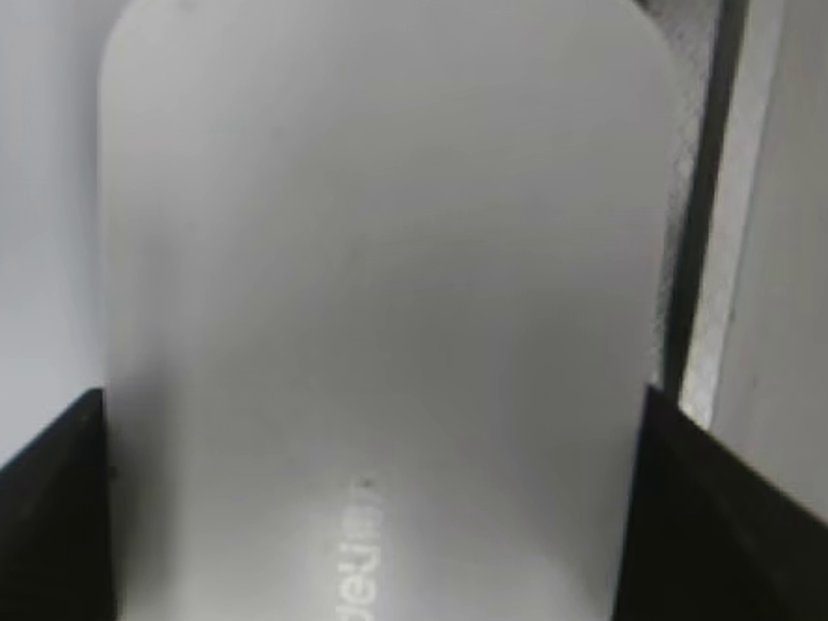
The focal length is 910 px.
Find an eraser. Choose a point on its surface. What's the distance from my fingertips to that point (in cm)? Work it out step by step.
Where the fingertips would meet: at (361, 445), depth ≈ 12.1 cm
Eraser: at (385, 252), depth ≈ 9.8 cm
Forward = object depth - fingertip depth = 9.8 - 12.1 = -2.3 cm
Right of the fingertips ≈ 0.3 cm
Down from the fingertips ≈ -2.6 cm
Total distance = √(forward² + right² + down²) = √((-2.3)² + 0.3² + (-2.6)²) = 3.5 cm
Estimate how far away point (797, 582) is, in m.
0.075
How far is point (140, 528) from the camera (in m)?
0.106
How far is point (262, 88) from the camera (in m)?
0.095
